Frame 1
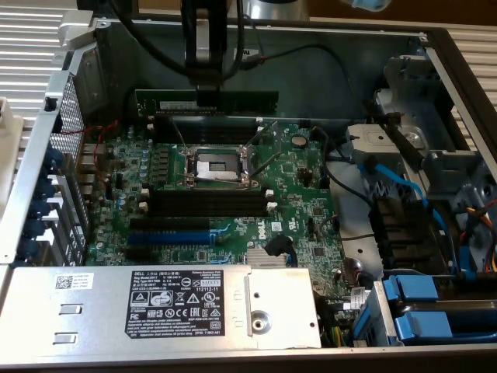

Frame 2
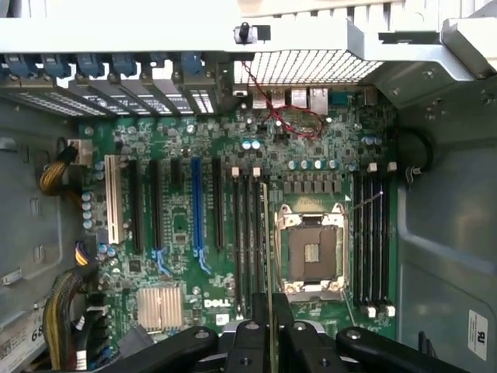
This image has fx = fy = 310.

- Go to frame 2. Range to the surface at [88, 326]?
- 0.287 m
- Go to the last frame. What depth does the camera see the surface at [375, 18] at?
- 0.328 m
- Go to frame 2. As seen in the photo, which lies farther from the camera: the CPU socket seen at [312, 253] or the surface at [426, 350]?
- the CPU socket seen at [312, 253]
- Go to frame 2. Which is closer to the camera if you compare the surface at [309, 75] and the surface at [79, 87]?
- the surface at [79, 87]
